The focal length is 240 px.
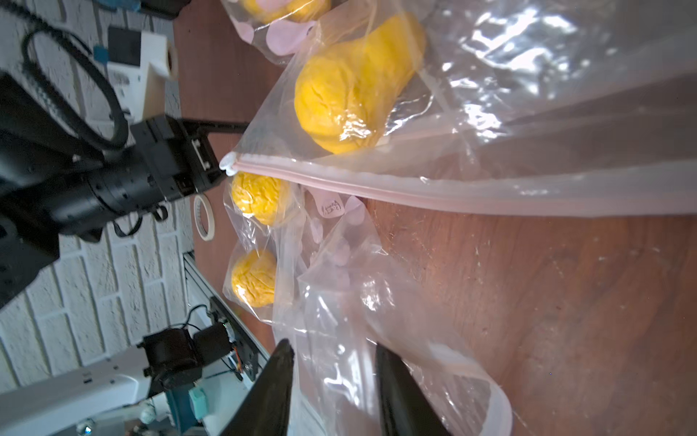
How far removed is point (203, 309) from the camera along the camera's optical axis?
1.933 feet

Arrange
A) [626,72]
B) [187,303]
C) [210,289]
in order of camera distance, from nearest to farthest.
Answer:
[626,72] < [210,289] < [187,303]

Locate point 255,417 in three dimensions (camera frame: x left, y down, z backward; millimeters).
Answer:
(20, 47, -60)

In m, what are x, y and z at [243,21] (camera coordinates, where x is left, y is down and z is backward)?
(0.078, -0.151, -0.205)

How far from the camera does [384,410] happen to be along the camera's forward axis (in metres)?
0.074

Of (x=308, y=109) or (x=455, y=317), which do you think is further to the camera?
(x=455, y=317)

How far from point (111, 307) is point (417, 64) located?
0.802m

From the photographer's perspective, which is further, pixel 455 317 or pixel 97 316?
pixel 97 316

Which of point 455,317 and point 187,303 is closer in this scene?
point 455,317

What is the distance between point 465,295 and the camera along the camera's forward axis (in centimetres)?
16.8

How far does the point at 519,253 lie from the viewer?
0.467 feet

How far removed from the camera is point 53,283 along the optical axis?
51.3 centimetres

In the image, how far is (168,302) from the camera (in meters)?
0.686

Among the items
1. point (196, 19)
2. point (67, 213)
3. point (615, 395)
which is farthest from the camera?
point (196, 19)

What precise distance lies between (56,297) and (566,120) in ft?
2.771

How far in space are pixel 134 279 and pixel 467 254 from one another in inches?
29.81

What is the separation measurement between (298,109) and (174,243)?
661mm

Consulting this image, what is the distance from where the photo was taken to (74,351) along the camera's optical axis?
56.7 centimetres

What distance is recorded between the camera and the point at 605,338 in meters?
0.124

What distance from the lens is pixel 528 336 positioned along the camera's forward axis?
0.479ft

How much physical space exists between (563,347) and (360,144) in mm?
158

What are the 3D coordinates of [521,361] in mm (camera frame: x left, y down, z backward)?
(-115, 85, -151)

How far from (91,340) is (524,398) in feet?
2.765
